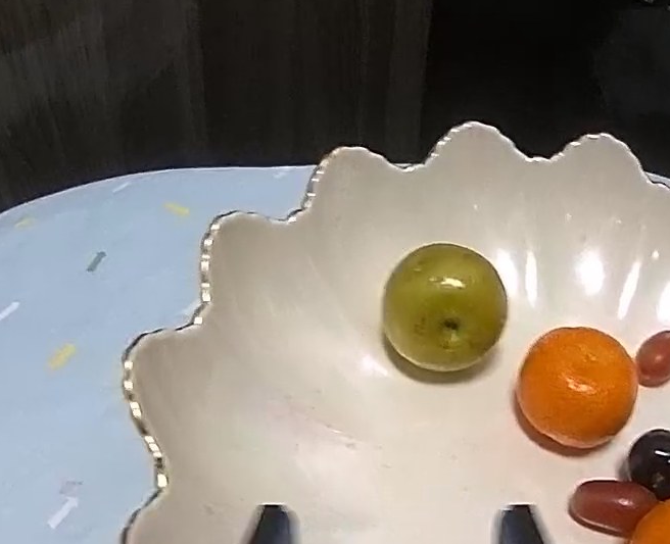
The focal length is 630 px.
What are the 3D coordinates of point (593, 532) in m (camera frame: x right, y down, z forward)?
(0.088, 0.088, 0.188)

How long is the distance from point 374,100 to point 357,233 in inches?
16.64

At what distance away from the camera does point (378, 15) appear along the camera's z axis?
578 millimetres

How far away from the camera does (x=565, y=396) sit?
0.201m

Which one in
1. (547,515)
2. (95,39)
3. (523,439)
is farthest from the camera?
(95,39)

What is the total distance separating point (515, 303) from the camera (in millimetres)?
263

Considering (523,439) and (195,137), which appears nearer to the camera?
(523,439)

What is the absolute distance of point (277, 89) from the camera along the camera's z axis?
1.813ft

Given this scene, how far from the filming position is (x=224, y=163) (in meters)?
0.555

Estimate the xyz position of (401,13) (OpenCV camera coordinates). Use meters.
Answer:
(0.060, -0.256, 0.580)

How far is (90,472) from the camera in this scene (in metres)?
0.215

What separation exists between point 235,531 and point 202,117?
41.3 centimetres

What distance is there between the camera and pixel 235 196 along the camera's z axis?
35.4 cm

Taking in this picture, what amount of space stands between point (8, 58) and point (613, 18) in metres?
0.435

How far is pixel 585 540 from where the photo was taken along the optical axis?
0.611 ft

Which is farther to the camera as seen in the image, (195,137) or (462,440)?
(195,137)

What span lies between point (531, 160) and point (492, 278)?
0.075 m
